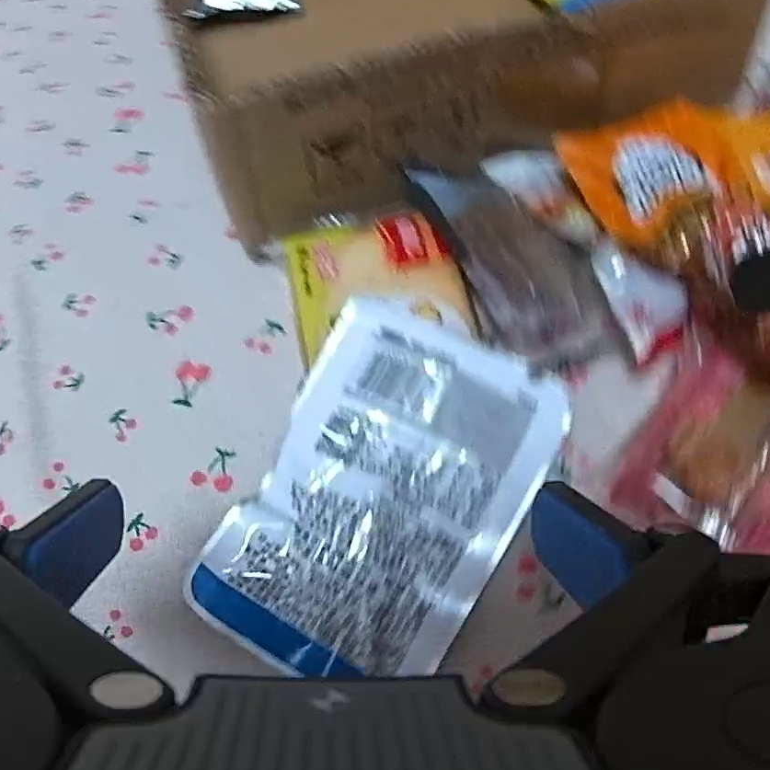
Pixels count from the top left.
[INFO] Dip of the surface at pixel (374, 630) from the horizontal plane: 19 degrees
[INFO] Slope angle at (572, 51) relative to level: 90 degrees
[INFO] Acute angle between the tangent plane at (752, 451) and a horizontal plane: 2 degrees
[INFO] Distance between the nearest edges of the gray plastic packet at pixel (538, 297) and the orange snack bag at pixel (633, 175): 15 mm
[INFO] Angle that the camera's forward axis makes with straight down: 27 degrees
